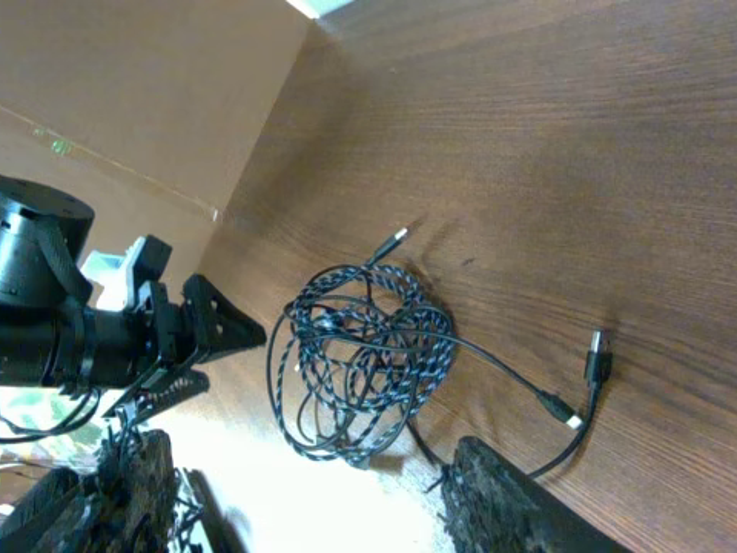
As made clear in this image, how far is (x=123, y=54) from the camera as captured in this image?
78.0cm

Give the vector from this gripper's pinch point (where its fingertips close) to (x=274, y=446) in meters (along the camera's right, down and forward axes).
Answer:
(-0.092, 0.147, 0.432)

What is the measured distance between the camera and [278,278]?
66.3cm

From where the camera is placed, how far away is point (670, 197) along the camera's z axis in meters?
0.320

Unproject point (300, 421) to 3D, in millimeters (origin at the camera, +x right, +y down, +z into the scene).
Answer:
(-71, 149, 508)

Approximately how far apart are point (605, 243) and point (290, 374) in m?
0.347

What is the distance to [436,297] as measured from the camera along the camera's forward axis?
432mm

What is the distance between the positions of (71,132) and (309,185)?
1.368 feet

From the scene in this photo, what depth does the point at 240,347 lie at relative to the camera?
0.364 meters

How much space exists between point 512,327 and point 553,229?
77 millimetres

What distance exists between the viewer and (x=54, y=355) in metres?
0.285

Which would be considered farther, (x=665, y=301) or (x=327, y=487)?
(x=327, y=487)

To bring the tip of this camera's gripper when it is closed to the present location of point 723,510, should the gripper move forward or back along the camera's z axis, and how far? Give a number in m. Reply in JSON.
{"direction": "forward", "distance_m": 0.152}

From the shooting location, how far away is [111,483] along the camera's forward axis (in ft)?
0.224

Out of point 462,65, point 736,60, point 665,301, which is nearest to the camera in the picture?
point 665,301

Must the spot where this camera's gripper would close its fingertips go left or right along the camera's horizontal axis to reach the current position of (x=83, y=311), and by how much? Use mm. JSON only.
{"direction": "left", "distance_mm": 174}

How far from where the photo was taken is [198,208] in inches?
35.45

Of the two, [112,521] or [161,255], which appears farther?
[161,255]

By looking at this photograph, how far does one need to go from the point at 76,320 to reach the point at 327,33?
2.412ft

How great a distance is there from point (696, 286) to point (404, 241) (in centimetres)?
25.1

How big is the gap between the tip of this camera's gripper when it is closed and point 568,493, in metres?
0.253

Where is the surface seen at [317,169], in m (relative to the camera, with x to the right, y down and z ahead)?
(-0.074, -0.150, 0.696)

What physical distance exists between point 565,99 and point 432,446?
29.0cm

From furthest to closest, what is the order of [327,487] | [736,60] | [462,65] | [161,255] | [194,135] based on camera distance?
[194,135] > [462,65] > [327,487] > [161,255] > [736,60]

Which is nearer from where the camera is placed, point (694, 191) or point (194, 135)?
point (694, 191)

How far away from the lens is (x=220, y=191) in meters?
0.917

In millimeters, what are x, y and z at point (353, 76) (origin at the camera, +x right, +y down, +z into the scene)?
(-23, -291, 724)
